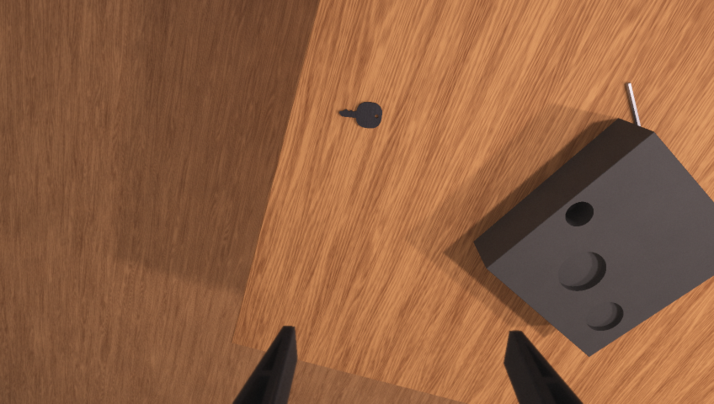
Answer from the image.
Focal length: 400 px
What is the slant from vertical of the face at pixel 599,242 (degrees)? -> 90 deg
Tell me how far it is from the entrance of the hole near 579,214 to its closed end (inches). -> 1.3 in
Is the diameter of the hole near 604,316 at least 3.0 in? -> No
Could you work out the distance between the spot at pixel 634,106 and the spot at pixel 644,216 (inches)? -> 4.6 in
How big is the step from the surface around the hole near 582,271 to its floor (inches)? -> 0.3 in
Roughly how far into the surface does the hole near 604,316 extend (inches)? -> 0.3 in
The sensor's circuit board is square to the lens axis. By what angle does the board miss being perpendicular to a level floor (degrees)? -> 66 deg
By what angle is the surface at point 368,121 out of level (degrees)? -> 0 deg
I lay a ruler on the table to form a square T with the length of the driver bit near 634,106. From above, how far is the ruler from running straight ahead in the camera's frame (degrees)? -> 63 deg
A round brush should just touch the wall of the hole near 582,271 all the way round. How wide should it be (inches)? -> 2.0 in
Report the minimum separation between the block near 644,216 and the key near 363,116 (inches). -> 7.3 in
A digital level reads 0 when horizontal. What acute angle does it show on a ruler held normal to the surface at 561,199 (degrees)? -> 0 deg
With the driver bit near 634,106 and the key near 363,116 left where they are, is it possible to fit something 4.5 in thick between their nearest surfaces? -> Yes
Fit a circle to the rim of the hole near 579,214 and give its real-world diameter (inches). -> 1.1 in
